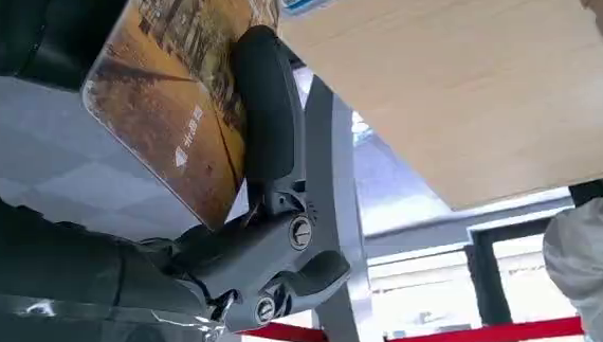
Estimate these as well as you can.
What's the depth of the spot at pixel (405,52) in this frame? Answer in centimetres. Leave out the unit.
29.1
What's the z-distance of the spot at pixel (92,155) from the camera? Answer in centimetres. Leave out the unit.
192.7
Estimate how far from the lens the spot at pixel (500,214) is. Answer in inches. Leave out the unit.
122.6
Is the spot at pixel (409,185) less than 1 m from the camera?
No
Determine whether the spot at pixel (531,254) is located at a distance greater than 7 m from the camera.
No
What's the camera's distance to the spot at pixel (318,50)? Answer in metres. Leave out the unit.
0.279
